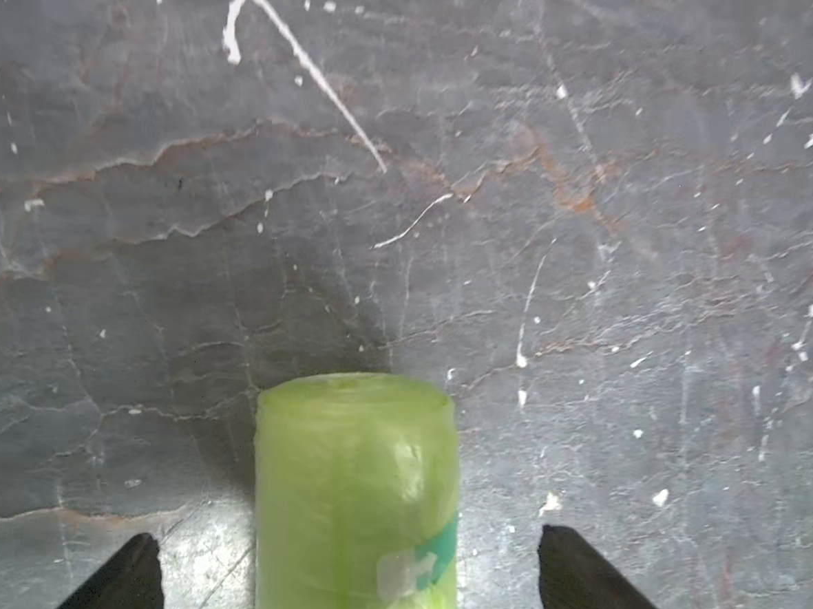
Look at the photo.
Question: How far do you have to raise or lower the gripper, in its own frame, to point straight at the green roll @ (356, 461)? (Unit: meters)
Answer: 0.014m up.

Question: How far ahead of the fingertips is the green roll @ (356, 461), measured along the gripper's pointing direction? (Unit: meters)
Answer: 0.012m.

